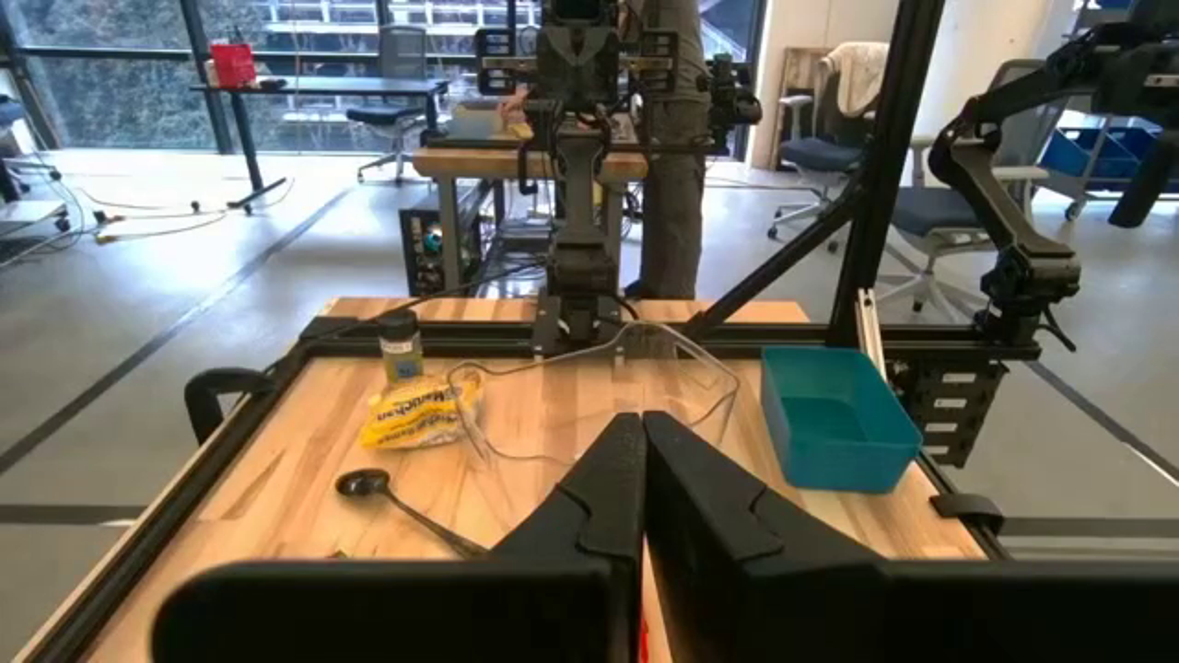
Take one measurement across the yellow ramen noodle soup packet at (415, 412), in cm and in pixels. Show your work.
Real size ≈ 11.6 cm
Edges: (368, 418), (479, 405)
Size in pixels = √((479 − 368)² + (418 − 405)²) = 112 px
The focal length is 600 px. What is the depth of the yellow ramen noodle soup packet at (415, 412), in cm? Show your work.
Depth = focal length × real size ÷ size in pixels = 600 × 11.6 ÷ 112 = 62.1 cm
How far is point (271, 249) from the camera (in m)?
3.46
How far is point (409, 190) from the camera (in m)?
4.52
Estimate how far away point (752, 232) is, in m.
3.58
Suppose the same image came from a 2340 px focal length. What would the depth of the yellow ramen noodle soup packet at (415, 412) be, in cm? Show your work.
Depth = focal length × real size ÷ size in pixels = 2340 × 11.6 ÷ 112 = 242.4 cm
